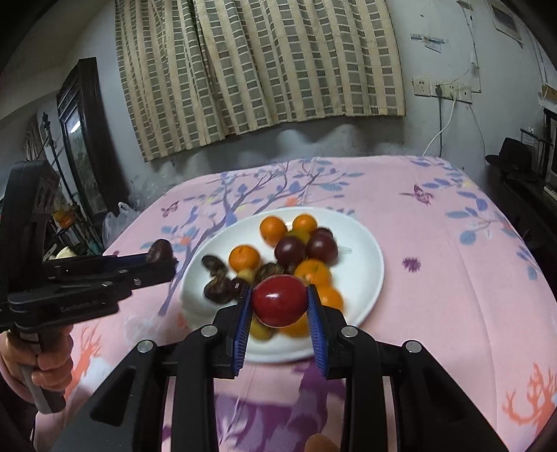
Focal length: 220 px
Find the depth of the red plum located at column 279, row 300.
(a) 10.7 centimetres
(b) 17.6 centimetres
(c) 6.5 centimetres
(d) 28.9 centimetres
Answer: (a) 10.7 centimetres
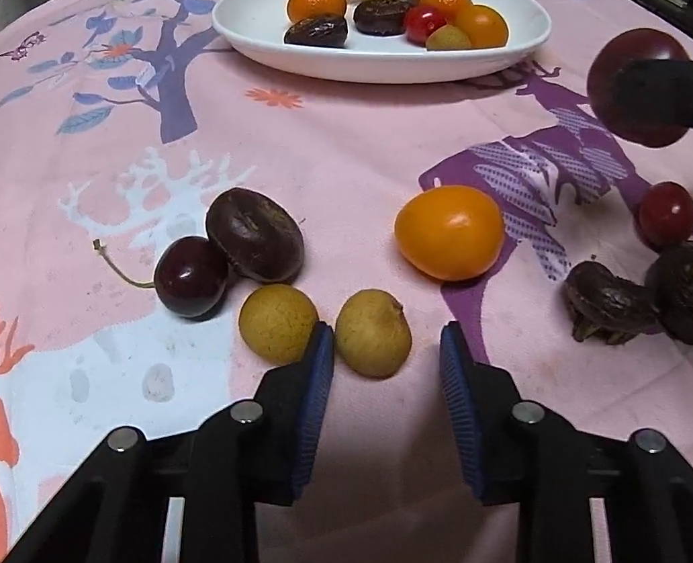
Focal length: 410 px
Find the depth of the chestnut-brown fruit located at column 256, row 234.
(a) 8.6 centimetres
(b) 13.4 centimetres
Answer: (b) 13.4 centimetres
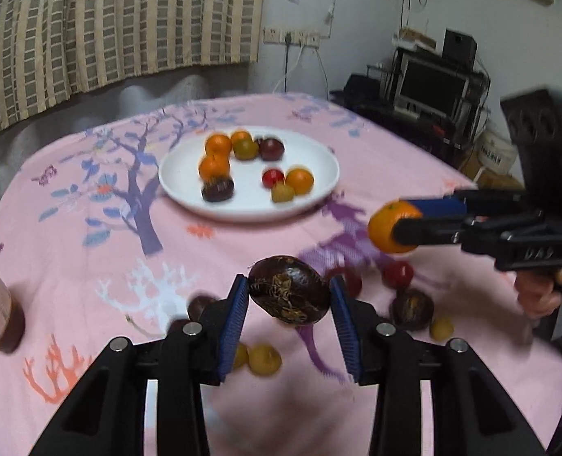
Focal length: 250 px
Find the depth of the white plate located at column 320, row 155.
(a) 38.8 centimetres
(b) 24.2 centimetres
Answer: (a) 38.8 centimetres
